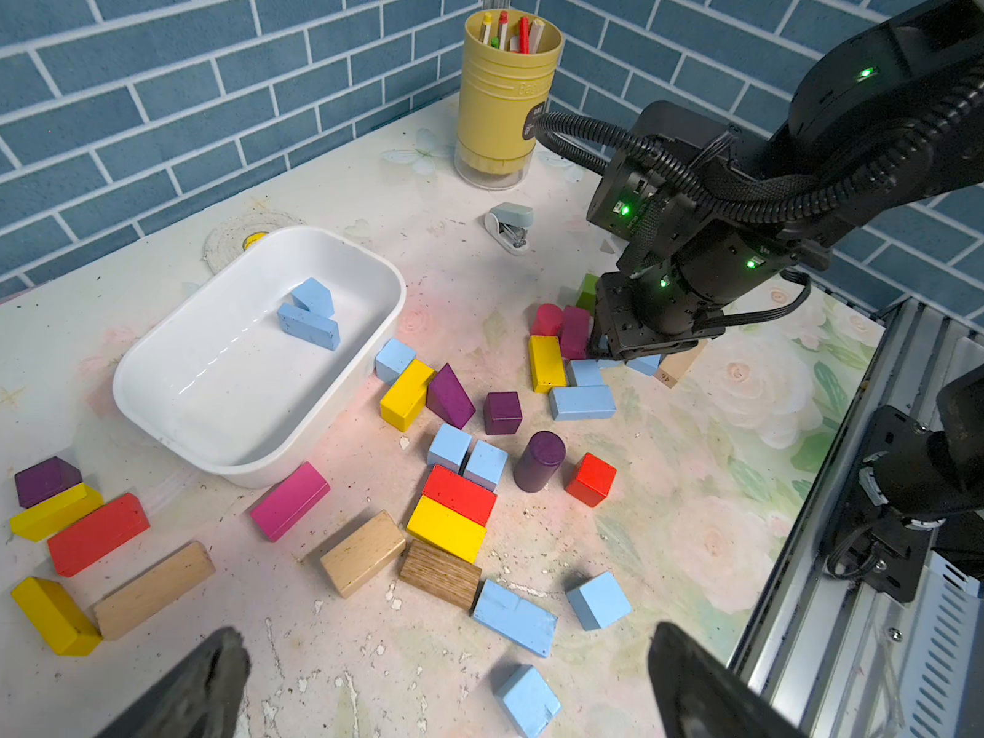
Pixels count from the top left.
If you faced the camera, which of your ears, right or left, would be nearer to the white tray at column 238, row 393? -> right
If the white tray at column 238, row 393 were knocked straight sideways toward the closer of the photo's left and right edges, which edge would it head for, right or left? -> left
